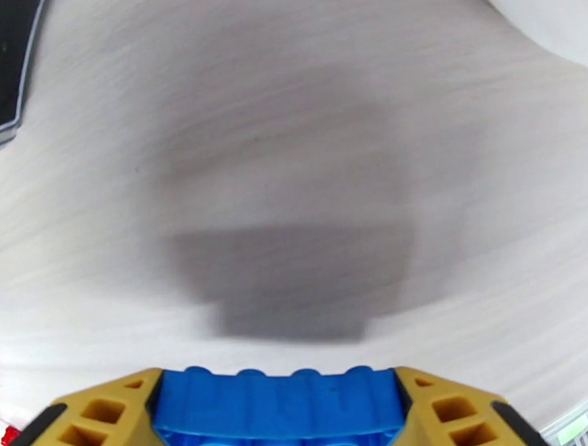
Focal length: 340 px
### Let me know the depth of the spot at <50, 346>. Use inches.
4.7 in.

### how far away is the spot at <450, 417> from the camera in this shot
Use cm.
6.8 cm.

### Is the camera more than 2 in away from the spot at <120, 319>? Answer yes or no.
Yes.

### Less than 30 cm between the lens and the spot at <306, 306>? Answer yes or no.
Yes.

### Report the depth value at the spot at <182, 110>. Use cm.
7.5 cm.

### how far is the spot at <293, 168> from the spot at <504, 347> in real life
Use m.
0.124 m.

